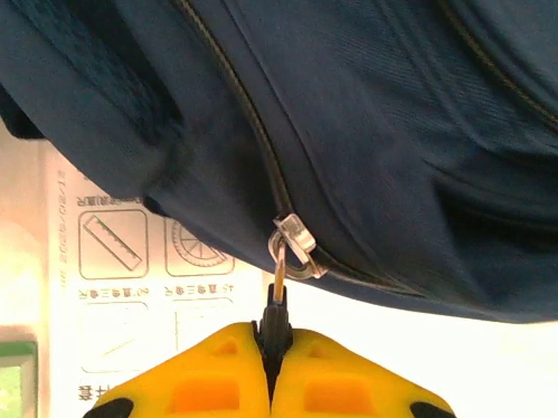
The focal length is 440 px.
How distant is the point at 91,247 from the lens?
0.16 m

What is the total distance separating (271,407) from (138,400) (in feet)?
0.06

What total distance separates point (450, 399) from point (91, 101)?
156mm

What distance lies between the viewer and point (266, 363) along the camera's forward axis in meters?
0.08

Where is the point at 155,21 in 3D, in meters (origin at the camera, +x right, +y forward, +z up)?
(-0.030, 0.106, 0.046)

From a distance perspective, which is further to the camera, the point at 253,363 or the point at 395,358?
the point at 395,358

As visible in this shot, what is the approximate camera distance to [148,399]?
0.208 ft

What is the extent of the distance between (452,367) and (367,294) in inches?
1.94

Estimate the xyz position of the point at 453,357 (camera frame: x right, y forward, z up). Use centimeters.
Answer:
(6.4, 16.4, -5.4)

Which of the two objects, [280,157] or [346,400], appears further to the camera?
[280,157]

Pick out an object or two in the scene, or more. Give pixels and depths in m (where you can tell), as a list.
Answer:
- printed sheet (129, 257): 0.159 m
- silver slider (293, 238)

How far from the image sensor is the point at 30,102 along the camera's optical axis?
0.325 ft

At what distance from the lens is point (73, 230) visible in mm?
161

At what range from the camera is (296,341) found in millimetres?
85

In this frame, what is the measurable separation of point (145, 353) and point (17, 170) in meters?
0.08

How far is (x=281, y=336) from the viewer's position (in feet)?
0.27

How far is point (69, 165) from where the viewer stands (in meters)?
0.16

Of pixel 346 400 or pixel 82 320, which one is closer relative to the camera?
pixel 346 400
